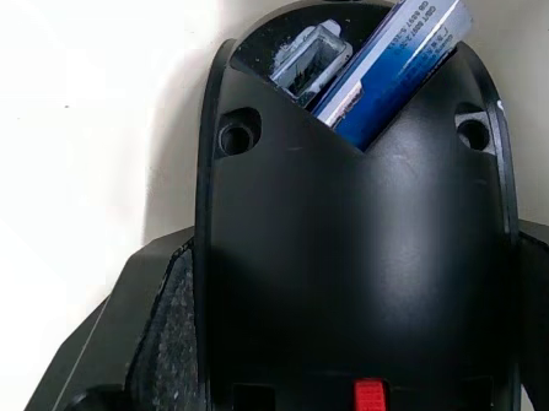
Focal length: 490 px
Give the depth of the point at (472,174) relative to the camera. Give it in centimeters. 8.0 cm.
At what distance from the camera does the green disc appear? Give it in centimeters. No green disc in view, so I can't say.
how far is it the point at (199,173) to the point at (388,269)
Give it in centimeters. 3.6 cm.
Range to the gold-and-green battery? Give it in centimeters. I don't see the gold-and-green battery anywhere in the frame.
